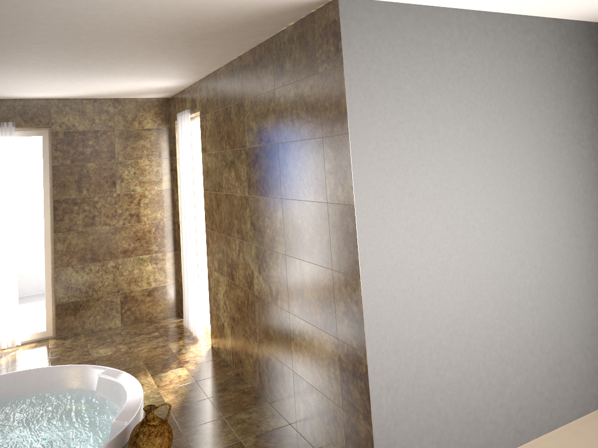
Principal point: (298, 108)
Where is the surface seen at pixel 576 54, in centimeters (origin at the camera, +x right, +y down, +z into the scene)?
(191, -37, 346)

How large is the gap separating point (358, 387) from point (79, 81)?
344 centimetres

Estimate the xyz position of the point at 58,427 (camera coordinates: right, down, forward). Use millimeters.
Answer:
(-1538, 2044, 3221)

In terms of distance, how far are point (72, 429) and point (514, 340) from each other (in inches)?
109

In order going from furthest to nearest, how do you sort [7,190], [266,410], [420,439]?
[7,190]
[266,410]
[420,439]

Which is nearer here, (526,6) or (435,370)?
(435,370)

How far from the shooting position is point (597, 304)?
10.7ft

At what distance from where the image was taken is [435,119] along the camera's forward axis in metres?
2.82

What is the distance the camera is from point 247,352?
12.6ft

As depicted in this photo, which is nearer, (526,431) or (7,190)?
(526,431)

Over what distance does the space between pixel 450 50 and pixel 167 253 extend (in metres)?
4.21

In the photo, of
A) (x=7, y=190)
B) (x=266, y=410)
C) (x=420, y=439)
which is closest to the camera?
(x=420, y=439)

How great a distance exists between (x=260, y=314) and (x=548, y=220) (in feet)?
6.73

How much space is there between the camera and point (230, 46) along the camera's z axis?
141 inches

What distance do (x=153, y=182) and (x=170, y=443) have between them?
338cm

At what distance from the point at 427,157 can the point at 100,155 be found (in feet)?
13.3

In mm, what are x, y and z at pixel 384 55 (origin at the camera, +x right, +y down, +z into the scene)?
(459, -284, 2709)

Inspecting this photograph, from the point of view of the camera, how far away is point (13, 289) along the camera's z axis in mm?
5002

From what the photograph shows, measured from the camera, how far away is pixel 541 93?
325cm

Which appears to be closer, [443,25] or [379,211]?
[379,211]

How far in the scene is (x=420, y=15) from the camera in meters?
2.86

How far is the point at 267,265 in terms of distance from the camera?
350 centimetres

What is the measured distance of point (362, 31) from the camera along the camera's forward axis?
2662 mm
